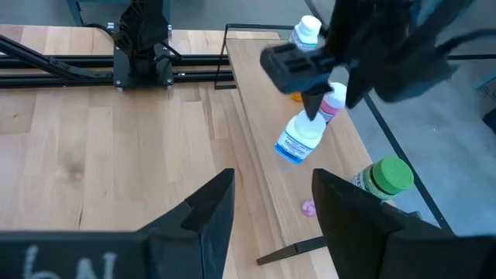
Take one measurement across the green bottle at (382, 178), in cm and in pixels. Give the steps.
Physical span ≈ 4.5 cm
Edge pixels: (373, 163), (393, 197)
Apparent span = √((393 - 373)² + (197 - 163)²) = 39 px
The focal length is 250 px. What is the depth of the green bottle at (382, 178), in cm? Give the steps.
Depth = focal length · physical span / apparent span = 250 · 4.5 / 39 = 28.8 cm
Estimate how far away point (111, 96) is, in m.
0.546
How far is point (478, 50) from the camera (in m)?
2.654
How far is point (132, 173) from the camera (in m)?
0.471
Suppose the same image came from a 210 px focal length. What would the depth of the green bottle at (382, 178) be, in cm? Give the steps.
Depth = focal length · physical span / apparent span = 210 · 4.5 / 39 = 24.2 cm
